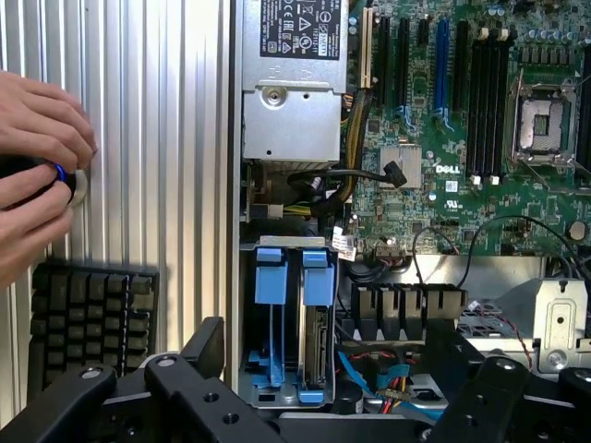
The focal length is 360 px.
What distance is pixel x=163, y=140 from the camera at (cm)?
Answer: 39.6 centimetres
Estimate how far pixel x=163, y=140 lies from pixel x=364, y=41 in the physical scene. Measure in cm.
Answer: 23.5 centimetres
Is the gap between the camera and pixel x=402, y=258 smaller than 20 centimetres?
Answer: No
